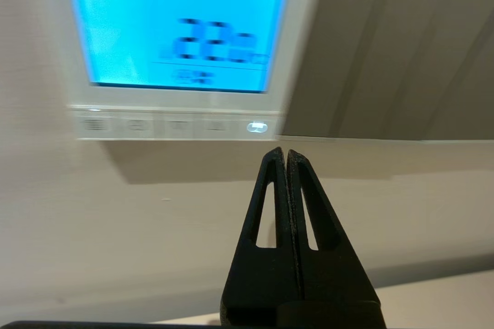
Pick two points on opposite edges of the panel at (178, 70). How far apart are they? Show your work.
Real size ≈ 8.8 cm
Endpoints: (64, 70), (295, 70)
Size in pixels = 295 - 64 = 231 px
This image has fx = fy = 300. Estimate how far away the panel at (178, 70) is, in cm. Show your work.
Distance = focal length * real size / size in pixels = 300 * 8.8 / 231 = 11.4 cm
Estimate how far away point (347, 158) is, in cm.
19.2
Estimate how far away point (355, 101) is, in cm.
14.4
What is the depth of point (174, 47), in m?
0.109
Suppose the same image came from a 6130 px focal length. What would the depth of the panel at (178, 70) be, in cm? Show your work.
Distance = focal length * real size / size in pixels = 6130 * 8.8 / 231 = 233.5 cm
